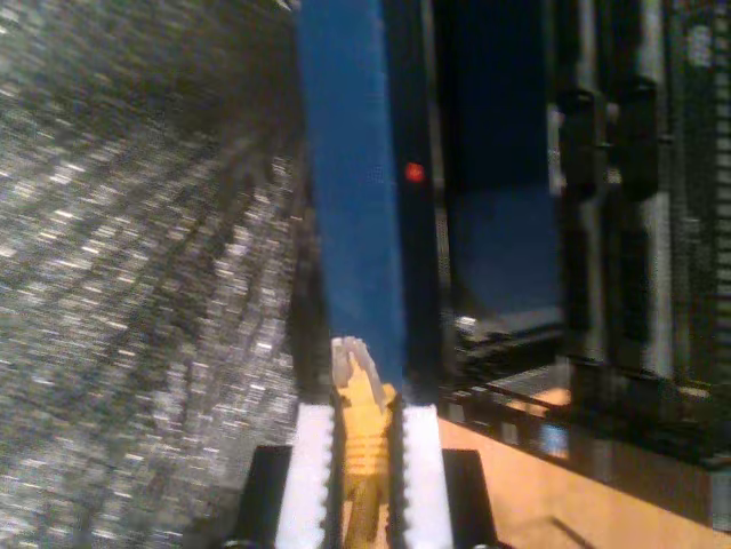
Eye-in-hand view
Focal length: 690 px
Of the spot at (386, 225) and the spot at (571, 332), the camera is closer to the spot at (571, 332).
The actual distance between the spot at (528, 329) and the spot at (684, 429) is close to nineteen centimetres.
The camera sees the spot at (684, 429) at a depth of twenty-eight centimetres.
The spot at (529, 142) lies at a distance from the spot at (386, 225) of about twelve centimetres.
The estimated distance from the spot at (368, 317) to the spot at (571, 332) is fifteen centimetres.
